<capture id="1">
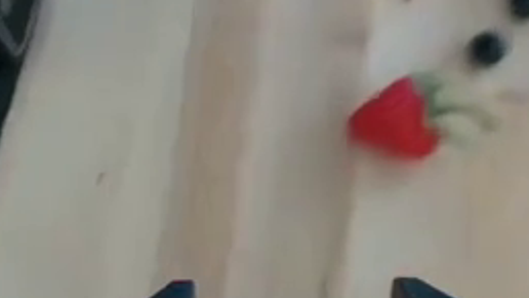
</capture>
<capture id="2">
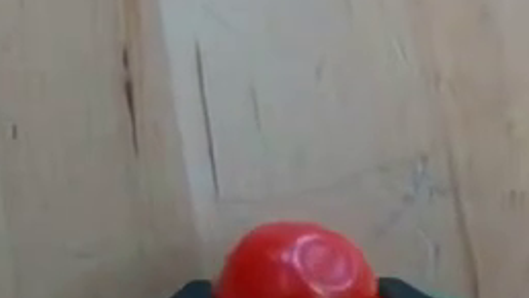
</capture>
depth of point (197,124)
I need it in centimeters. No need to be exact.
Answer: 11 cm or so.
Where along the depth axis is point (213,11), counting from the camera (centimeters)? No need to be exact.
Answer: It's about 12 cm away.
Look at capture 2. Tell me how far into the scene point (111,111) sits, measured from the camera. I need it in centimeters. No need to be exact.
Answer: It's about 11 cm away.
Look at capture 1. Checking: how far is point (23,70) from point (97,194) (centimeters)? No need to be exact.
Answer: It comes to 6 cm.
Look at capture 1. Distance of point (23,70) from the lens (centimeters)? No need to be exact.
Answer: About 27 cm from the camera.
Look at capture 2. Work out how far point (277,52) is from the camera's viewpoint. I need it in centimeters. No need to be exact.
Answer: 12 cm from the camera.
